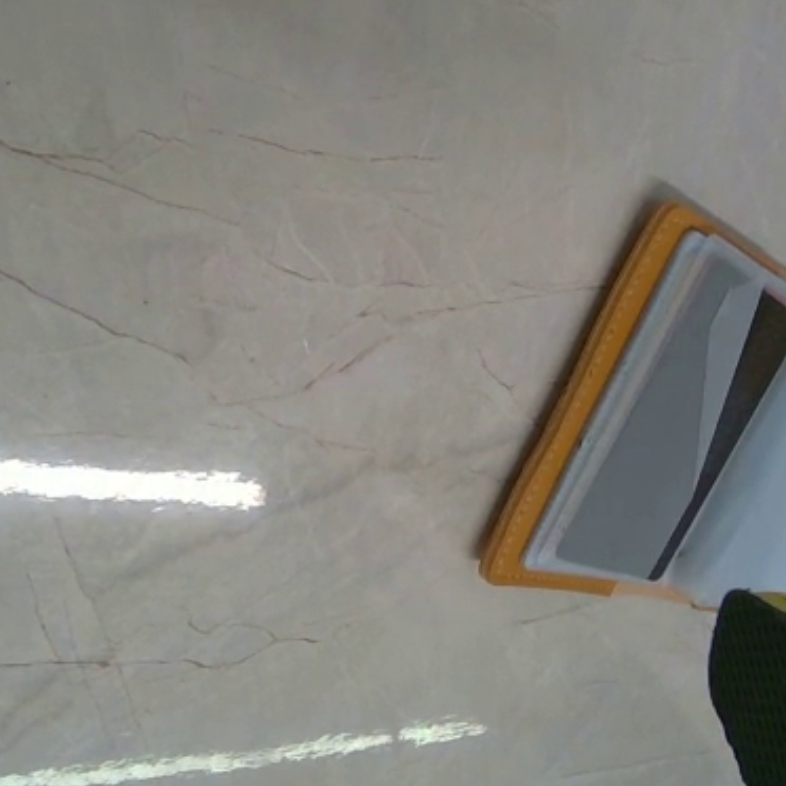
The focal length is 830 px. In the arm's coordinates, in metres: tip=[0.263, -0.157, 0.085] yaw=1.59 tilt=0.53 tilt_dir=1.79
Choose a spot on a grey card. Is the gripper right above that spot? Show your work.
Grey card: pixel (645, 458)
Spot straight below the gripper: (110, 402)
Offset right in the picture ≈ 0.135 m
Offset up in the picture ≈ -0.045 m
Picture right, in the arm's axes = (cos(yaw), sin(yaw)) = (cos(1.59), sin(1.59)) = (-0.019, 1.000)
Picture up, in the arm's axes = (-sin(yaw), cos(yaw)) = (-1.000, -0.019)
Move = offset right × picture right + offset up × picture up = 0.135 × (-0.019, 1.000) + (-0.045) × (-1.000, -0.019) = (0.042, 0.136) m
Goal = tip + move = (0.263, -0.157) + (0.042, 0.136) = (0.305, -0.021) m
Length of the move = √(0.042² + 0.136²) = 0.142 m
Lined up (within 0.02 m)? 0.142 ≥ 0.02, so no
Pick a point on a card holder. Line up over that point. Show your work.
Card holder: pixel (713, 426)
Spot straight below the gripper: (110, 402)
Offset right in the picture ≈ 0.161 m
Offset up in the picture ≈ -0.041 m
Picture right, in the arm's axes = (cos(yaw), sin(yaw)) = (cos(1.59), sin(1.59)) = (-0.019, 1.000)
Picture up, in the arm's axes = (-sin(yaw), cos(yaw)) = (-1.000, -0.019)
Move = offset right × picture right + offset up × picture up = 0.161 × (-0.019, 1.000) + (-0.041) × (-1.000, -0.019) = (0.038, 0.162) m
Goal = tip + move = (0.263, -0.157) + (0.038, 0.162) = (0.301, 0.005) m
Length of the move = √(0.038² + 0.162²) = 0.166 m
Lined up before moving (within 0.02 m)? 0.166 ≥ 0.02, so no
